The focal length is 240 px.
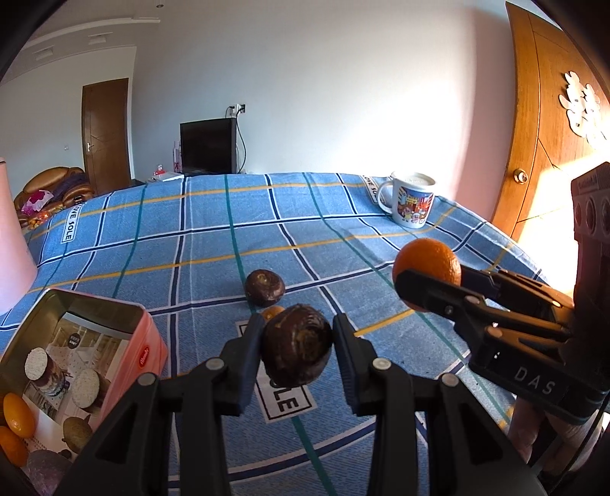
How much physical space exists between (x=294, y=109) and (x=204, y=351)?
1.459 m

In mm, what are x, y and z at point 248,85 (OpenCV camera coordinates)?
(-359, -1271, 1306)

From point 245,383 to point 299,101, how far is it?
59.05 inches

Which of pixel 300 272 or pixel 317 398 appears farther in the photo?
pixel 300 272

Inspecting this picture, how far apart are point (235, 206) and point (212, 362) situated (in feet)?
1.086

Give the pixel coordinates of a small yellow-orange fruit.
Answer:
[272, 311]

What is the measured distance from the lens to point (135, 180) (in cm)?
331.3

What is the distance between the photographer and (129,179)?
3269mm

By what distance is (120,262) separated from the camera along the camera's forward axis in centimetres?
25.2

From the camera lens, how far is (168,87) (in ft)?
5.993

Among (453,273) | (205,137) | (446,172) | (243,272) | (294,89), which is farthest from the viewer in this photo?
(205,137)

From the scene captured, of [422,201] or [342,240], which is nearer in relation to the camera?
[342,240]

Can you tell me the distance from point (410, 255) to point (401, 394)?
0.287ft

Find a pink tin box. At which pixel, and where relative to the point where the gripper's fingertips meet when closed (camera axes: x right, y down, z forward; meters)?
[144, 353], offset (-0.105, 0.028, -0.006)

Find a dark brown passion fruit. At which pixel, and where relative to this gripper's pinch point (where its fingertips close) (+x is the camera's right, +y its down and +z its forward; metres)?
[296, 350], offset (0.000, 0.005, -0.031)

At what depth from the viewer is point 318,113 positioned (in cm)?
115.4

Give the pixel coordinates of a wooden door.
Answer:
(541,152)

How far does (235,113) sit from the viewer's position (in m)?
1.431

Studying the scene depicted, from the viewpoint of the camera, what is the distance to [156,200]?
0.335 m

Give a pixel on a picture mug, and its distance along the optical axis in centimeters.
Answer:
[411,200], 38.8 centimeters

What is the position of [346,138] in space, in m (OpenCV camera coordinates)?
(0.263, -0.673, 1.137)

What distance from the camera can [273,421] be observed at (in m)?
0.128
